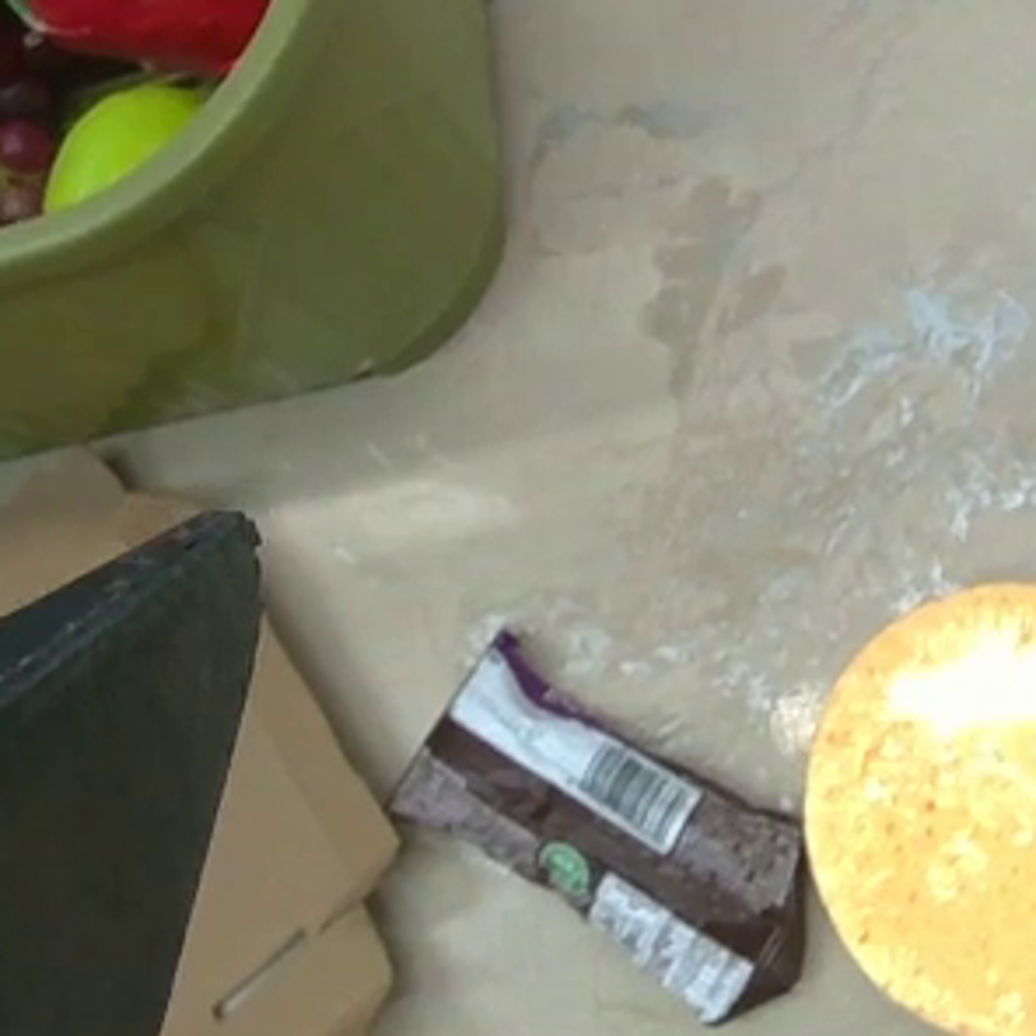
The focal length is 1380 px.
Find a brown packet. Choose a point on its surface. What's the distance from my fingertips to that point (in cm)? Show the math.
Where the fingertips would meet: at (648, 537), depth ≈ 14.9 cm
Brown packet: at (677, 866), depth ≈ 36.3 cm
Forward = object depth − fingertip depth = 36.3 − 14.9 = 21.4 cm
Right of the fingertips ≈ 0.6 cm
Down from the fingertips ≈ 11.3 cm
Total distance = √(forward² + right² + down²) = √(21.4² + 0.6² + 11.3²) = 24.2 cm
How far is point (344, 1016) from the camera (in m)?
0.40
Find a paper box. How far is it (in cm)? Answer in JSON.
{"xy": [288, 971], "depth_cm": 40.3}
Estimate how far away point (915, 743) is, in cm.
33.8
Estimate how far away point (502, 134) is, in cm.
48.0
